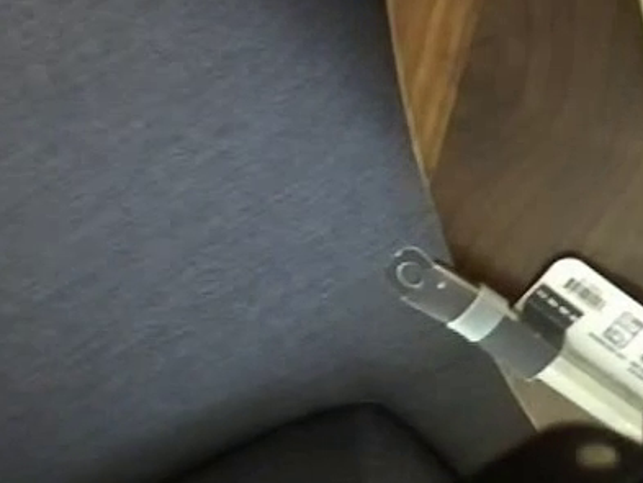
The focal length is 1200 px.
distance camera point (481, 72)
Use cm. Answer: 32.5
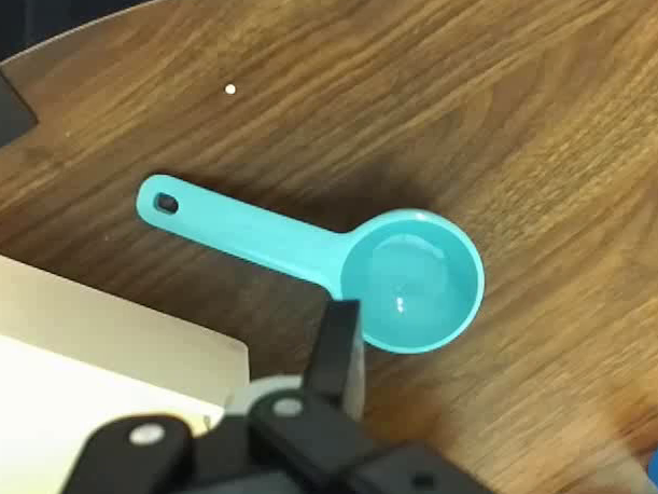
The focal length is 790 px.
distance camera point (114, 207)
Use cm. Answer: 33.1
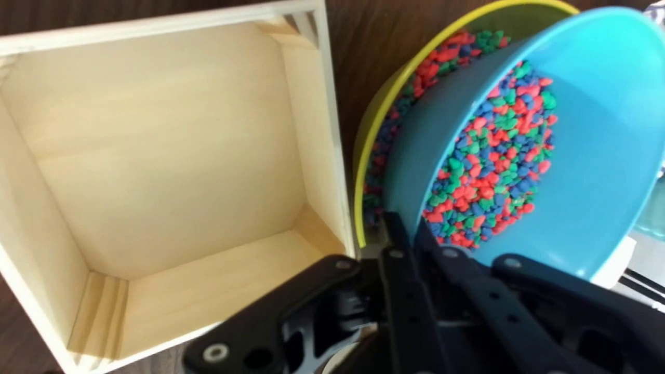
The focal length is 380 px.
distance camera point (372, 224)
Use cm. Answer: 20.6
